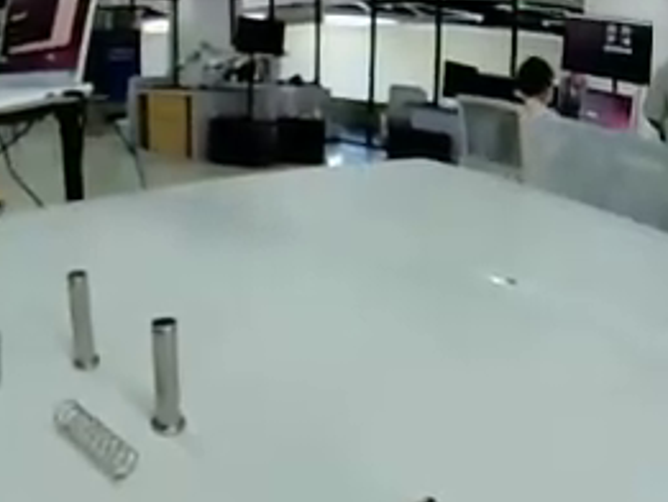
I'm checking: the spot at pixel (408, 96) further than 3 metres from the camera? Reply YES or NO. YES
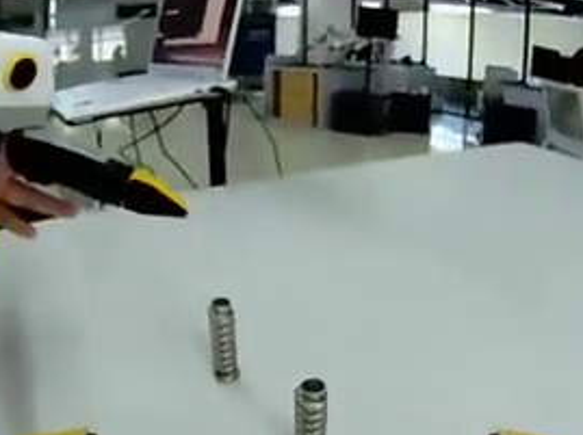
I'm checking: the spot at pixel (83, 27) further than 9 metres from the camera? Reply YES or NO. NO
